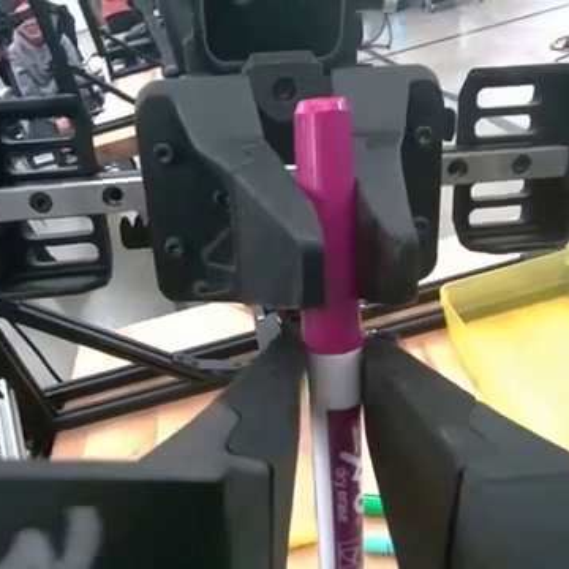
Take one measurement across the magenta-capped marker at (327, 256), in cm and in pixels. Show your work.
True size ≈ 4.9 cm
Opposite edges: (321, 98), (332, 352)
Apparent size = √((332 − 321)² + (352 − 98)²) = 254 px
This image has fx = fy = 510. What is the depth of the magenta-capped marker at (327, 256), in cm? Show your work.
Distance = focal length × true size / apparent size = 510 × 4.9 / 254 = 9.8 cm
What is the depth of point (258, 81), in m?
0.152
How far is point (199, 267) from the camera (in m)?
0.155
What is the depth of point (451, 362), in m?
0.620
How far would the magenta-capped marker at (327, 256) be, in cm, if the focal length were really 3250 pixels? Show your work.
Distance = focal length × true size / apparent size = 3250 × 4.9 / 254 = 62.7 cm
